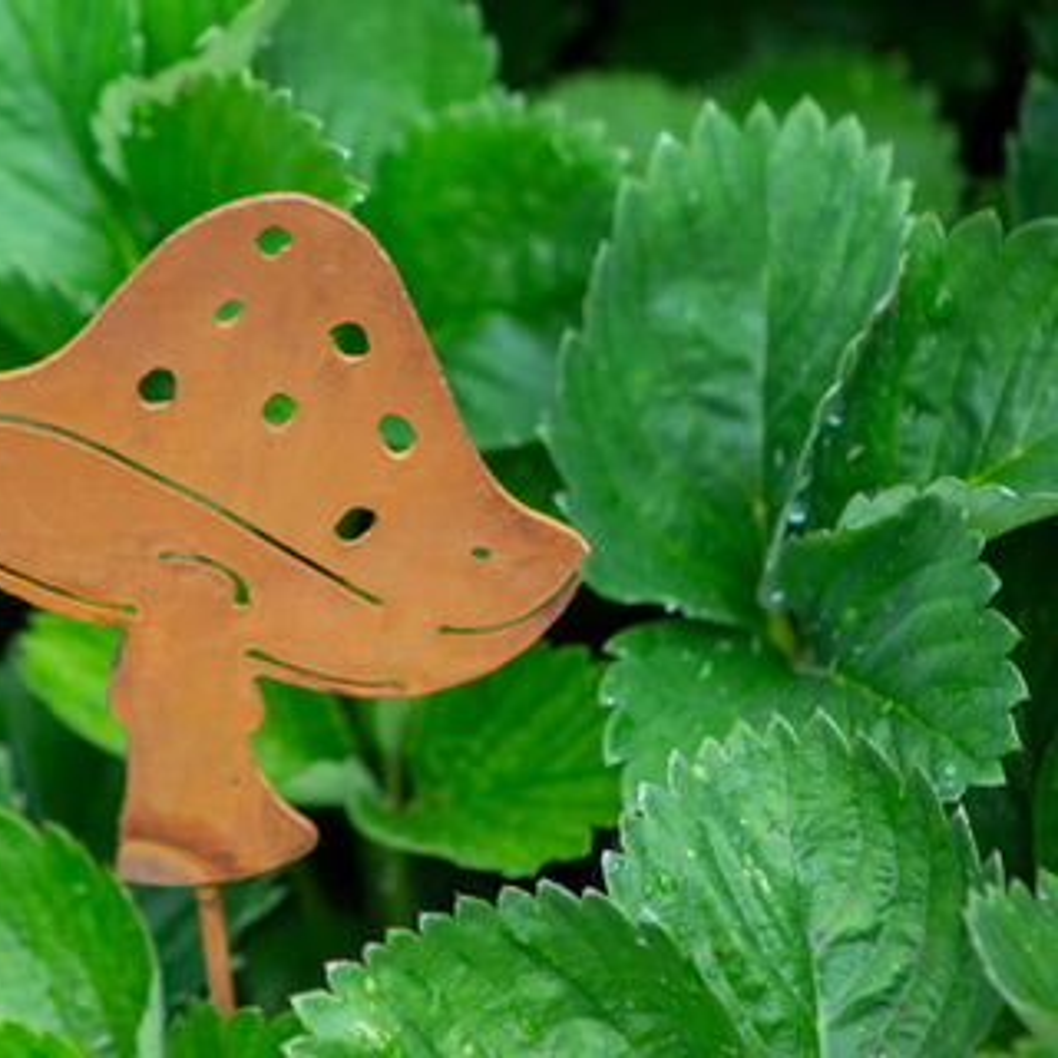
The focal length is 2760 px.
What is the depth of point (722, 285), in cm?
44.2
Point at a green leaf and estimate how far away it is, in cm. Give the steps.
Location: (719, 352)
Endpoints: (633, 596), (805, 107)
Size in pixels = √((805 − 633)² + (596 − 107)²) = 518 px
Real size ≈ 8.3 cm
Depth = focal length × real size ÷ size in pixels = 2760 × 8.3 ÷ 518 = 44.2 cm
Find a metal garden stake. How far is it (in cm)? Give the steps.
Location: (236, 514)
Endpoints: (150, 256), (315, 838)
Size in pixels = √((315 − 150)² + (838 − 256)²) = 605 px
Real size ≈ 8.6 cm
Depth = focal length × real size ÷ size in pixels = 2760 × 8.6 ÷ 605 = 39.2 cm
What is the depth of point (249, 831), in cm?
41.6
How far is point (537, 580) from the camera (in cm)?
39.1
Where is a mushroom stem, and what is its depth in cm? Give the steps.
Location: (196, 765)
Endpoints: (160, 626), (223, 881)
Size in pixels = √((223 − 160)² + (881 − 626)²) = 263 px
Real size ≈ 3.9 cm
Depth = focal length × real size ÷ size in pixels = 2760 × 3.9 ÷ 263 = 40.9 cm
